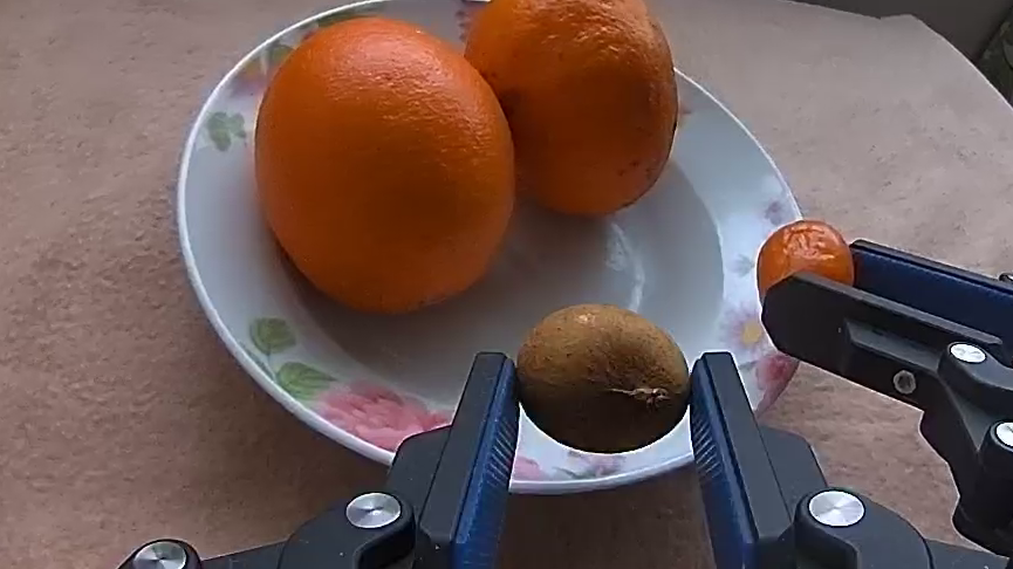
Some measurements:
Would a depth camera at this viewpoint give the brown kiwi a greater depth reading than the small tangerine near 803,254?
no
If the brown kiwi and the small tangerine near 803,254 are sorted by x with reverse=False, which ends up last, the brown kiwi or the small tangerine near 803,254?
the small tangerine
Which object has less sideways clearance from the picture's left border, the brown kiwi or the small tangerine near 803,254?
the brown kiwi
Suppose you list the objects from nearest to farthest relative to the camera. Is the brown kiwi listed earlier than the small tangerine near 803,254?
yes
